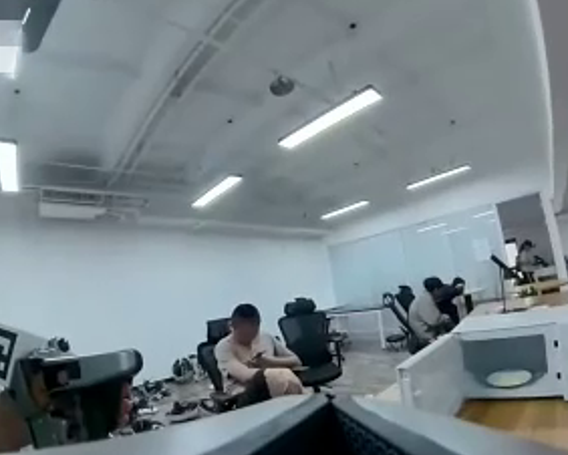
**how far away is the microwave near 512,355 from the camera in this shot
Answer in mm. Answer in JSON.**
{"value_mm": 891}

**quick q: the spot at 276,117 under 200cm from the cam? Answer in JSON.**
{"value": false}

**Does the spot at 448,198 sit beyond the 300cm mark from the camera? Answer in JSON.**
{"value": true}

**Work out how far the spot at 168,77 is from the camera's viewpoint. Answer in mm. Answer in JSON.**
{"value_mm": 2970}

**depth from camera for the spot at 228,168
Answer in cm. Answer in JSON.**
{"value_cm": 554.2}

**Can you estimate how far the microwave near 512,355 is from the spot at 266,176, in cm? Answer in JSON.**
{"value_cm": 559.3}

